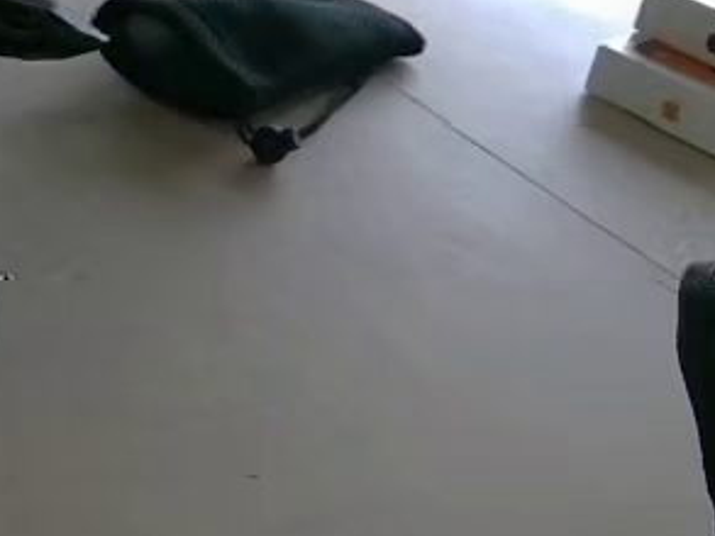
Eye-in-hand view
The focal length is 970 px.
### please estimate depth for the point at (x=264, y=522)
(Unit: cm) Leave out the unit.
25.3

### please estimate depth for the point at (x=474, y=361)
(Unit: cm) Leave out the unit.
32.0

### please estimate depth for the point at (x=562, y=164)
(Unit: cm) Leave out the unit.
44.7

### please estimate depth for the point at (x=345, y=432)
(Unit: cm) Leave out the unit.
28.3

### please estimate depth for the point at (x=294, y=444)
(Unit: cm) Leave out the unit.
27.7

